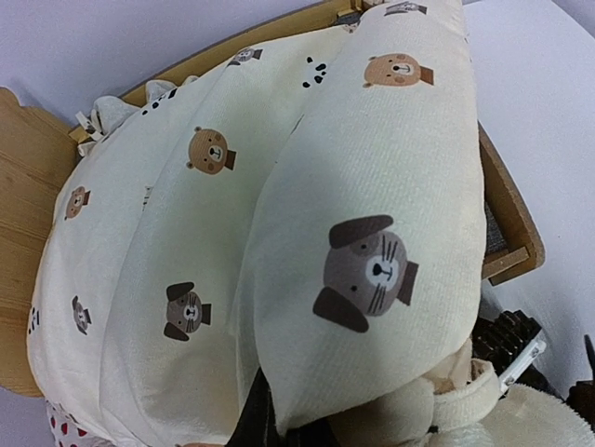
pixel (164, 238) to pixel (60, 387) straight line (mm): 176
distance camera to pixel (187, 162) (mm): 188
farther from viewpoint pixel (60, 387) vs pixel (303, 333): pixel (60, 387)
